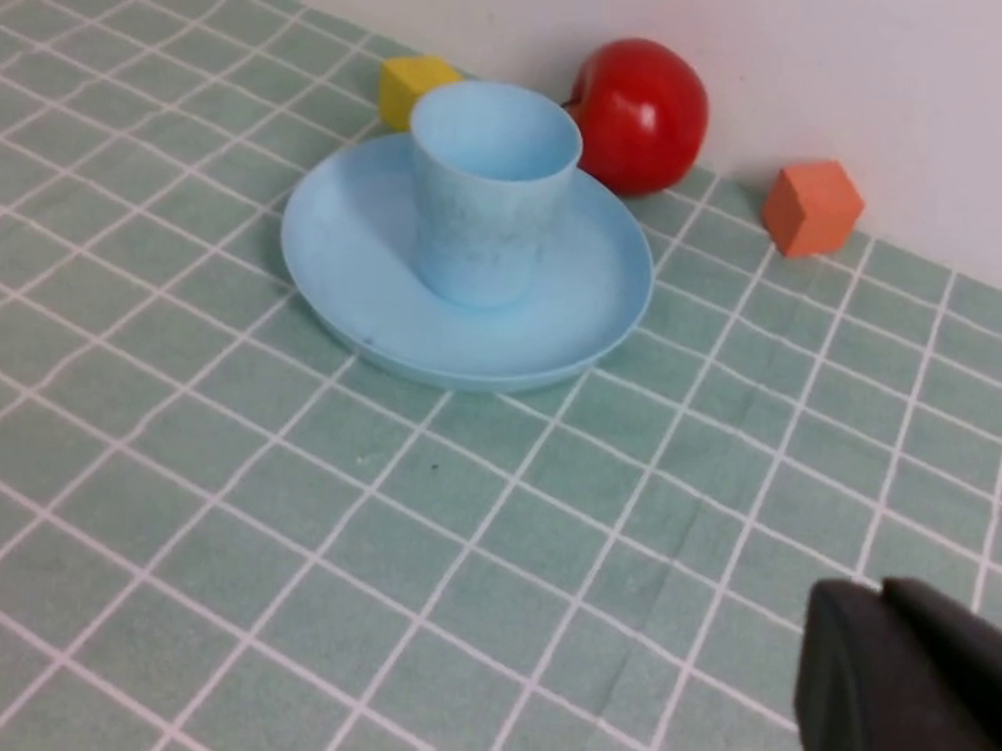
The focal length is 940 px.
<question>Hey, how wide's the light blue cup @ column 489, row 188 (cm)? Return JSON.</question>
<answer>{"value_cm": 6.9}</answer>
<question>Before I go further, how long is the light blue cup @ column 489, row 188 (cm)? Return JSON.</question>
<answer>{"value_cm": 10.5}</answer>
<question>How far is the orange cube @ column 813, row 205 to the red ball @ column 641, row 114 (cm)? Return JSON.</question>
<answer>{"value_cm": 10.6}</answer>
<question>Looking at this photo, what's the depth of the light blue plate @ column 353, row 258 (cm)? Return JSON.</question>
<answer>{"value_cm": 48.3}</answer>
